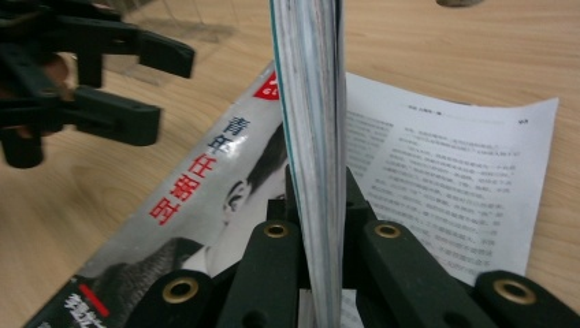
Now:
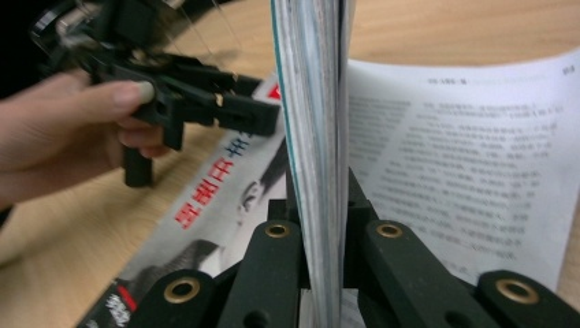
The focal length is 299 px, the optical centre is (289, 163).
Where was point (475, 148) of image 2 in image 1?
[449, 176]
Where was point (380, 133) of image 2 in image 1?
[366, 150]
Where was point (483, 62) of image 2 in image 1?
[456, 98]
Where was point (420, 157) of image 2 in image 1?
[403, 178]
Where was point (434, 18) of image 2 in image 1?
[413, 47]
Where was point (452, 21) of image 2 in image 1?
[429, 53]
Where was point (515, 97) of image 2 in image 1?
[482, 135]
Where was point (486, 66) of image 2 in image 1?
[459, 102]
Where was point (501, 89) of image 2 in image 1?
[471, 126]
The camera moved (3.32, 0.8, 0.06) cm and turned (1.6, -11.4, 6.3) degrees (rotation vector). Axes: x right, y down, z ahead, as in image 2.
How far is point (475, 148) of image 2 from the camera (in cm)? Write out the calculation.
Match in image 1: (449, 176)
Lens distortion: small
Without the rotation = (449, 176) rotated by (-1.6, 11.4, -6.3) degrees = (537, 163)
Parallax in x = 537 - 475 = 62 px
Pixels from centre = 537 - 289 = 248 px
Depth = (focal length · move right - pixels from centre · move ahead) / parallax = (299 · 3.32 - 248 · 0.06) / 62 = (992.68 - 14.88) / 62 = 977.8 / 62 = 15.8 cm
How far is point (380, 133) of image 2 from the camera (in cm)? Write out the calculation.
Match in image 1: (366, 150)
Lens distortion: small
Without the rotation = (366, 150) rotated by (-1.6, 11.4, -6.3) degrees = (432, 145)
Parallax in x = 432 - 380 = 52 px
Pixels from centre = 432 - 289 = 143 px
Depth = (focal length · move right - pixels from centre · move ahead) / parallax = (299 · 3.32 - 143 · 0.06) / 52 = (992.68 - 8.58) / 52 = 984.1 / 52 = 18.9 cm
